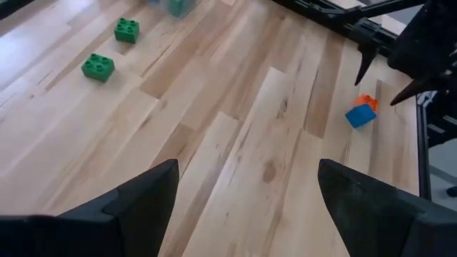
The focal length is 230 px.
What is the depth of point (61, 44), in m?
0.360
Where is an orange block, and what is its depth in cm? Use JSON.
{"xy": [364, 99], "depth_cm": 43.0}
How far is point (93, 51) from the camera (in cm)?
36.7
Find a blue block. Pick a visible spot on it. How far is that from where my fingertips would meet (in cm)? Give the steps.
Where the fingertips would meet: at (251, 171), depth ~ 11.0 cm
Blue block: at (359, 116), depth ~ 40.9 cm
Forward = object depth - fingertip depth = 40.9 - 11.0 = 29.9 cm
Right of the fingertips ~ 22.0 cm
Down from the fingertips ~ -4.4 cm
Straight-line distance = sqrt(forward**2 + right**2 + down**2) = sqrt(29.9**2 + 22.0**2 + (-4.4)**2) = 37.4 cm
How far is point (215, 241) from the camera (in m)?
0.283
